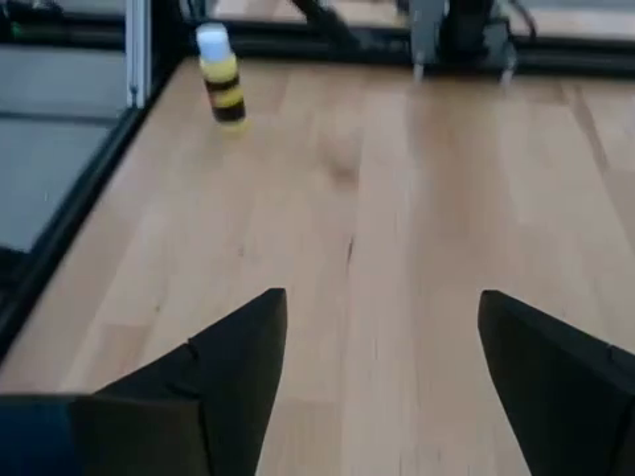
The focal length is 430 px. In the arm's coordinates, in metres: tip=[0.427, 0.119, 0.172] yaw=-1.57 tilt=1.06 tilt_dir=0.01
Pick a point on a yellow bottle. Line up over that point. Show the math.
Yellow bottle: pixel (218, 61)
Spot straight below the gripper: (367, 472)
Gap right in the picture: about -0.131 m
Gap up in the picture: about 0.315 m
Picture right, in the arm's axes = (cos(yaw), sin(yaw)) = (cos(-1.57), sin(-1.57)) = (0.001, -1.000)
Picture up, in the arm's axes = (-sin(yaw), cos(yaw)) = (1.000, 0.001)
Move = gap right * picture right + gap up * picture up = -0.131 * (0.001, -1.000) + 0.315 * (1.000, 0.001) = (0.315, 0.131) m
New position = tip + move = (0.427, 0.119) + (0.315, 0.131) = (0.742, 0.250) m
Distance to move = sqrt(0.315^2 + 0.131^2) = 0.341 m
Already lined up (within 0.02 m)? 0.341 >= 0.02, so no
